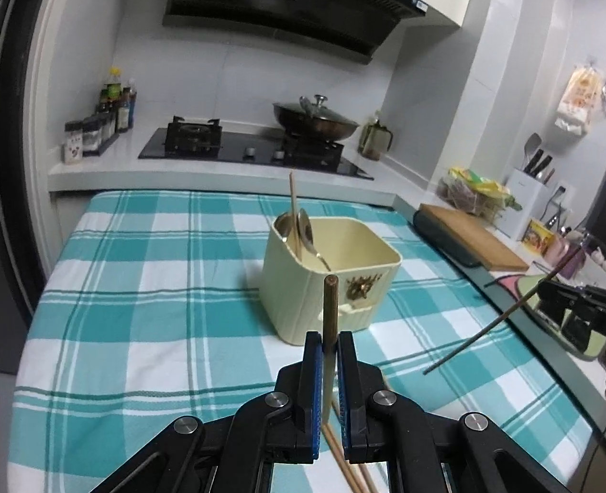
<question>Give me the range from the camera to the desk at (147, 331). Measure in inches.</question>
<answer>13.2 in</answer>
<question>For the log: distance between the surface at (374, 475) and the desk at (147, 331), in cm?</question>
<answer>32.1 cm</answer>
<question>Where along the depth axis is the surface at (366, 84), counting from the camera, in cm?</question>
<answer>125.7 cm</answer>
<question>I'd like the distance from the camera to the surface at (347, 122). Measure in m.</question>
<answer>0.961 m</answer>
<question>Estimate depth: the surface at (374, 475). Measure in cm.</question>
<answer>23.4 cm</answer>
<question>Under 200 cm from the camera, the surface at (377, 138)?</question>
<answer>yes</answer>
